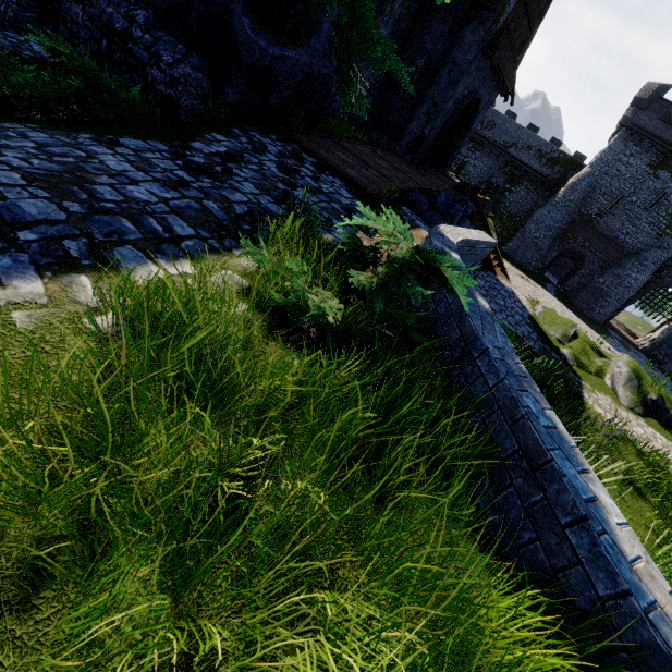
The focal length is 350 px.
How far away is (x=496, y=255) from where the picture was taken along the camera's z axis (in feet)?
65.0

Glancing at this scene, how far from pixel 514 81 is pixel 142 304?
23269mm

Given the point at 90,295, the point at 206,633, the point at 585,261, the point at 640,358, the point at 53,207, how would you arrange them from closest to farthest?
the point at 206,633 → the point at 90,295 → the point at 53,207 → the point at 640,358 → the point at 585,261

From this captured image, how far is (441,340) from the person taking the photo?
3.97 meters

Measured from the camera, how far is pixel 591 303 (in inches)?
1390

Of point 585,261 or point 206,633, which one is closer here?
point 206,633

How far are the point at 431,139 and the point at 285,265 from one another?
17.1 m

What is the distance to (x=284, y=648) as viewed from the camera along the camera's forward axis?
149 cm

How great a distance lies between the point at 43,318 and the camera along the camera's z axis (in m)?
2.06

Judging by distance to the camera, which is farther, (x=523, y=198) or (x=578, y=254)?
(x=523, y=198)

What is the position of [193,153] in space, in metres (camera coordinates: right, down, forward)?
(-2.22, -2.84, 5.36)

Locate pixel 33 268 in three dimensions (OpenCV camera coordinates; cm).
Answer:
(-198, -44, 224)

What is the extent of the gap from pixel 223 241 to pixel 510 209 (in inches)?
1733

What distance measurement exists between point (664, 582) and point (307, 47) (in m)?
9.11

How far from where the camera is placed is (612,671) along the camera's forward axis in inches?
71.8

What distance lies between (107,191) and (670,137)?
42.7 m

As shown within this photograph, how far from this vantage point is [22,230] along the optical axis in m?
2.41

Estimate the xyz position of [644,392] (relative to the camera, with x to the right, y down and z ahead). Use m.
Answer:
(10.85, 1.99, 12.44)

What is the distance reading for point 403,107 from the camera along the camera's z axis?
1630cm

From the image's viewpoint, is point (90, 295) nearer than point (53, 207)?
Yes

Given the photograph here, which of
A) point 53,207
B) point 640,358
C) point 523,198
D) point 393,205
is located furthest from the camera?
point 523,198

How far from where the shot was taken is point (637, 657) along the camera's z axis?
5.77ft

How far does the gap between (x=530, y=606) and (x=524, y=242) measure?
133 ft
